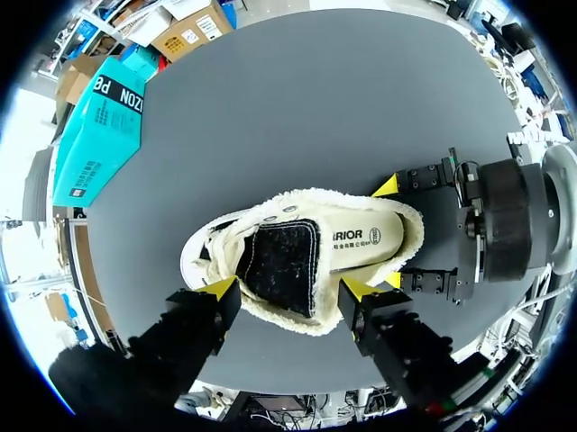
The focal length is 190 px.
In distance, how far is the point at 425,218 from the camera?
18.6cm

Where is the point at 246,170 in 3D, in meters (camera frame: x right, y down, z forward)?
(-0.054, -0.051, 0.227)

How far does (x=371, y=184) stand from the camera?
200mm

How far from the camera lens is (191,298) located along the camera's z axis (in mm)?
71

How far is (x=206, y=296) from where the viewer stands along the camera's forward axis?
76 millimetres

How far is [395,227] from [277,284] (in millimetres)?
125

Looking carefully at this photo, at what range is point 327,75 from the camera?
0.694 feet

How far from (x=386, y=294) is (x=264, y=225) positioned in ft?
0.298

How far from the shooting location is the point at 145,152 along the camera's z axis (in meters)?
0.268

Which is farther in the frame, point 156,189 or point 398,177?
point 156,189

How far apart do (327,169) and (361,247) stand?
0.307ft

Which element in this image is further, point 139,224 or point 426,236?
point 139,224

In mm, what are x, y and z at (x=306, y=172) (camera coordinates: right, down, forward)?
(18, -45, 213)

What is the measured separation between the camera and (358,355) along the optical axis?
0.193 metres

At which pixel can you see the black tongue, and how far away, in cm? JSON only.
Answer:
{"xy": [283, 266], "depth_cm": 11.8}

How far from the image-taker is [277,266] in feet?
0.396

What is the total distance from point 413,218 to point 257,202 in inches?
6.67

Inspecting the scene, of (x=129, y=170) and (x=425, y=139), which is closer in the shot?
(x=425, y=139)
